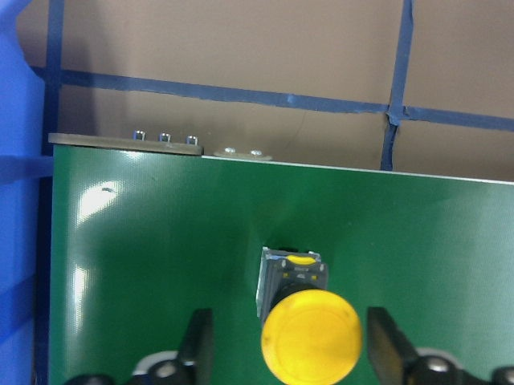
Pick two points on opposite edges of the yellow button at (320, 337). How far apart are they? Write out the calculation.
True size ≈ 4.0 cm
Opposite edges: (261, 337), (361, 337)
Size in the image = 361 - 261 = 100 px
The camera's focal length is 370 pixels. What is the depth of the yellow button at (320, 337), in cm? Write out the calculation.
Depth = focal length · true size / size in the image = 370 · 4.0 / 100 = 14.8 cm
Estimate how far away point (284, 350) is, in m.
0.151
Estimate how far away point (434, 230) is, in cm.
21.6
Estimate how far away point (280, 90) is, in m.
0.268
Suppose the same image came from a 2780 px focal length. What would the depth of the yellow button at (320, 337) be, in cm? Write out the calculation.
Depth = focal length · true size / size in the image = 2780 · 4.0 / 100 = 111.2 cm
